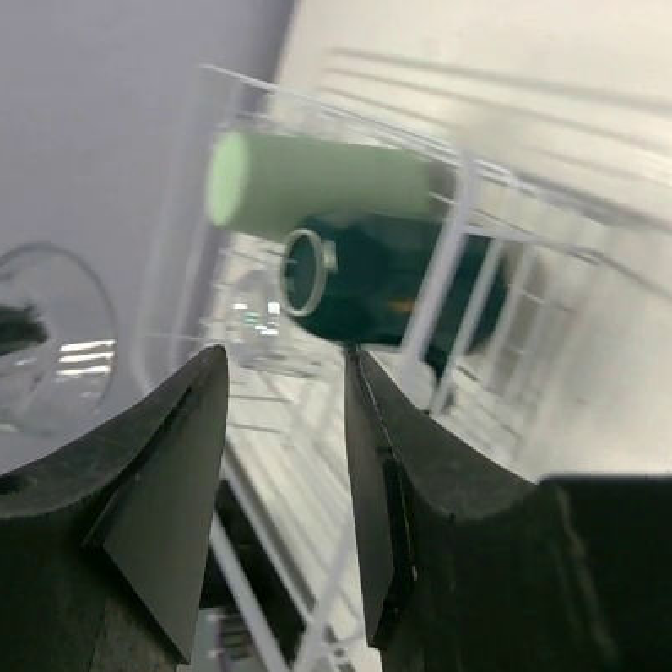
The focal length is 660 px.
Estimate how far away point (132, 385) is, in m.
0.842
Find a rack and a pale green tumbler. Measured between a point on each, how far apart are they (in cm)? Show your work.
Rack: pixel (551, 233), depth: about 37.9 cm
Pale green tumbler: pixel (269, 181), depth: about 39.1 cm
Offset in the image plane: about 16.5 cm
Depth offset = 39.1 - 37.9 = 1.2 cm
Straight-line distance = sqrt(offset in the image plane^2 + depth offset^2) = sqrt(16.5^2 + 1.2^2) = 16.5 cm
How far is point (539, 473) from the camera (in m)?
0.367
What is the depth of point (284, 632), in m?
0.569
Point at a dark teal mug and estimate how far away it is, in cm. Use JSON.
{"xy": [352, 276], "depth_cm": 33.1}
